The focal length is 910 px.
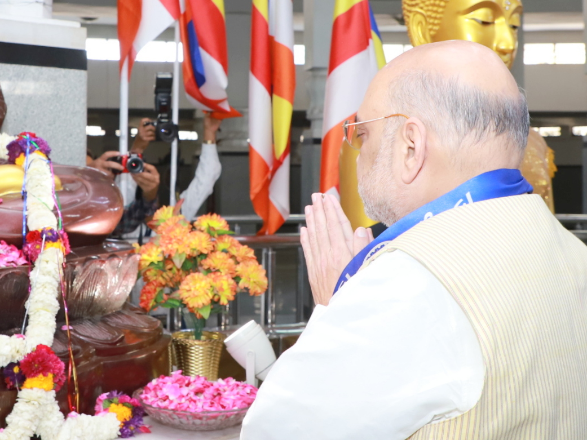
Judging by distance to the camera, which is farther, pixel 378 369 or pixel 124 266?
pixel 124 266

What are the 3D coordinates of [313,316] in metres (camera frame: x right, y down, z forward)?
(0.03, 0.13, 1.24)

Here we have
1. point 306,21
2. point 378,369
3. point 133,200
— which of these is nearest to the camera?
point 378,369

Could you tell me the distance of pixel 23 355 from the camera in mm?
2170

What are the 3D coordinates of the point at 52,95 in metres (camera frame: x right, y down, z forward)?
(-0.88, -0.46, 3.27)

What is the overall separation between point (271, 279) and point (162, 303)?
4.79 feet

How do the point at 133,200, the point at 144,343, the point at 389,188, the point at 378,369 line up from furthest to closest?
the point at 133,200 > the point at 144,343 > the point at 389,188 > the point at 378,369

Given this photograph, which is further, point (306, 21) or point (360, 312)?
point (306, 21)

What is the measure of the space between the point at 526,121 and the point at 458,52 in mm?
139

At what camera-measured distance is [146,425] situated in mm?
2443

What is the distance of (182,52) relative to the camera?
13.6 ft

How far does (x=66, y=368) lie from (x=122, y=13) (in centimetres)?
191

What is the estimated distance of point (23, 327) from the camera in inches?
93.3

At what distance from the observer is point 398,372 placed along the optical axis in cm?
111

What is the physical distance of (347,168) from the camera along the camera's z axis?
11.3ft

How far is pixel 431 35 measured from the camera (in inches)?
142

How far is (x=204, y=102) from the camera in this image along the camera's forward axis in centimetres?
399

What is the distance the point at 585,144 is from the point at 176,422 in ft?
31.5

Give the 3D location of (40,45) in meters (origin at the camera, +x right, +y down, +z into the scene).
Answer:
(-0.92, -0.63, 3.24)

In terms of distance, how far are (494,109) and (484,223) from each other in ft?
0.57

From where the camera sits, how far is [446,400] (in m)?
1.11

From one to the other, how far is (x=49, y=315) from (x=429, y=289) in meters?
1.36

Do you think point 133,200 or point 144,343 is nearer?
point 144,343
